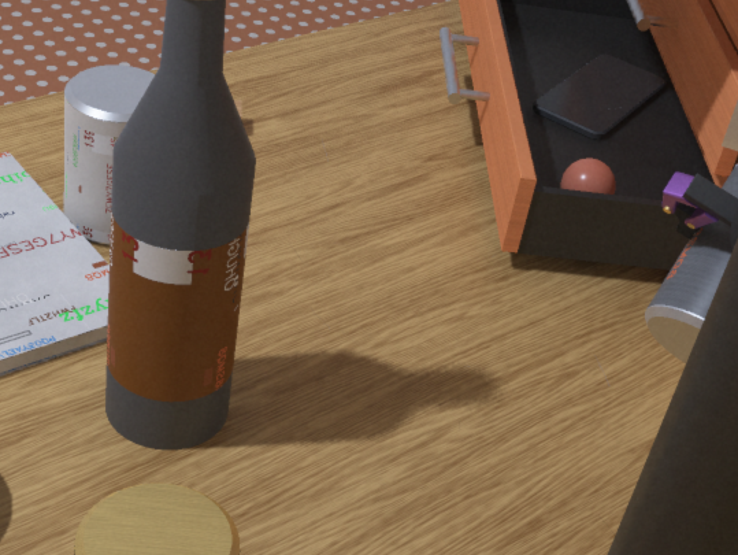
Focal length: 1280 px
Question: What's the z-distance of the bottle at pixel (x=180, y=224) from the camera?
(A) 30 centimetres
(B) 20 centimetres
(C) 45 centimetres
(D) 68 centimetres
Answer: D

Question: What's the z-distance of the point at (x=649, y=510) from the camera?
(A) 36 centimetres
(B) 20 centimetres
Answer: A

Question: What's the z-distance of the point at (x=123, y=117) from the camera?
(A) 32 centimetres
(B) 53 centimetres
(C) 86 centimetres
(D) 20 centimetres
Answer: C

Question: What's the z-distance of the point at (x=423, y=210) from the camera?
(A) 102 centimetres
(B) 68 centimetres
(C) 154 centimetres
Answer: A

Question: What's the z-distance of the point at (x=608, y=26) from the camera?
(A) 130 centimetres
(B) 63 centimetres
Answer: A

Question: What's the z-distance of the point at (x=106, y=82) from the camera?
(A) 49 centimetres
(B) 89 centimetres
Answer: B

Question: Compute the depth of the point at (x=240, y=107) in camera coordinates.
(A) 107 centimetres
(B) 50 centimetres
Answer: A

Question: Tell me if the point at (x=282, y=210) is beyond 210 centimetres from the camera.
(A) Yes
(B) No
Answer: B

